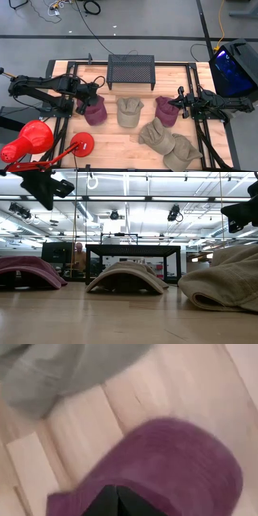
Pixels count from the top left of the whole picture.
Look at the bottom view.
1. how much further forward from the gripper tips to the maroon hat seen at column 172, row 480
12.3 cm.
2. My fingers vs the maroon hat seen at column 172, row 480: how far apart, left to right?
6.3 cm to the right.
